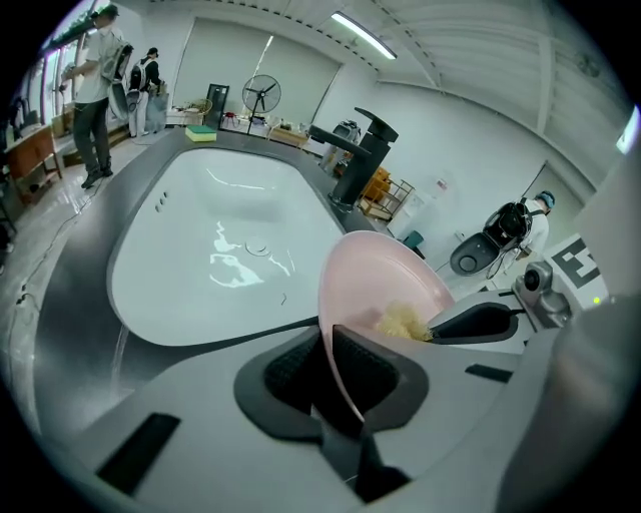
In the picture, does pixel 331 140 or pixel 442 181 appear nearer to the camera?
pixel 331 140

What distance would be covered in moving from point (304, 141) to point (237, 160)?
12.159 ft

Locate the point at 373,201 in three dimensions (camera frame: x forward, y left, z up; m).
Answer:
(2.387, -0.870, 0.862)

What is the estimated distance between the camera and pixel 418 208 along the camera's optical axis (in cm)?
196.4

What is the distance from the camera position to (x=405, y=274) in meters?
0.202

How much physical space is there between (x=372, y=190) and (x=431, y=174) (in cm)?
105.0

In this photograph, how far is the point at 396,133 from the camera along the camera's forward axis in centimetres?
20.8

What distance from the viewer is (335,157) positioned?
9.005 ft

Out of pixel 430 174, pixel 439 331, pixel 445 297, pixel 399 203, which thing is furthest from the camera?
pixel 399 203

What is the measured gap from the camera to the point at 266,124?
8.794 feet

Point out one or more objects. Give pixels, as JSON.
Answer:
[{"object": "sponge", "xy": [403, 324]}]

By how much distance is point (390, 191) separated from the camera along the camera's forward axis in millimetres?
2649

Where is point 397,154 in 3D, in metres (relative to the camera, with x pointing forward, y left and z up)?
(2.456, -1.480, 1.923)

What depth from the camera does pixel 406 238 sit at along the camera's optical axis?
236.6 centimetres

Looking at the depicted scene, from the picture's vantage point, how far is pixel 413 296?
192 mm

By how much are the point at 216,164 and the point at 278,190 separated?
17.3 centimetres

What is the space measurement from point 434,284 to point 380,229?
222.4cm

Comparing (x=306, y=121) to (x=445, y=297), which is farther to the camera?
(x=306, y=121)
